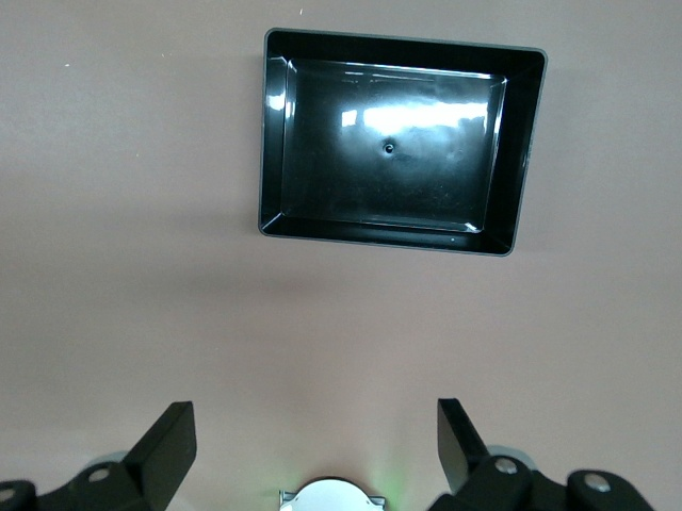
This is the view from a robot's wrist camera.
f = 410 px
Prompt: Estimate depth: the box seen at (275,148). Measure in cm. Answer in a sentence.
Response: The camera is 56.5 cm from the box seen at (275,148).

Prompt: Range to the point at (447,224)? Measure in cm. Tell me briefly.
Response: Around 61.1 cm.

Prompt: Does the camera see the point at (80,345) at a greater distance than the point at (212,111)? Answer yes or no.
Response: Yes.

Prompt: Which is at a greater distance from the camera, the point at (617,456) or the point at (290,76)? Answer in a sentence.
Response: The point at (617,456) is further.

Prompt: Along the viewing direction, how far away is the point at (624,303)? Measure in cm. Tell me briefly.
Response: 62.3 cm from the camera.

